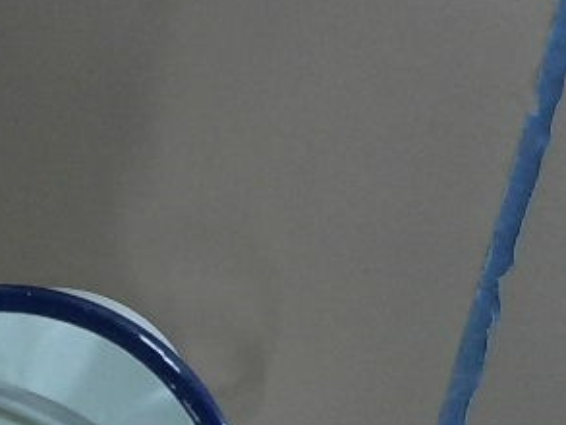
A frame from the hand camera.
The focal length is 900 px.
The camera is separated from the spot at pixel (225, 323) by 0.295 metres.
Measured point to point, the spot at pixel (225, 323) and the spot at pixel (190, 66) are 0.085 metres apart.
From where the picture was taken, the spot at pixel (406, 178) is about 0.303 metres away.
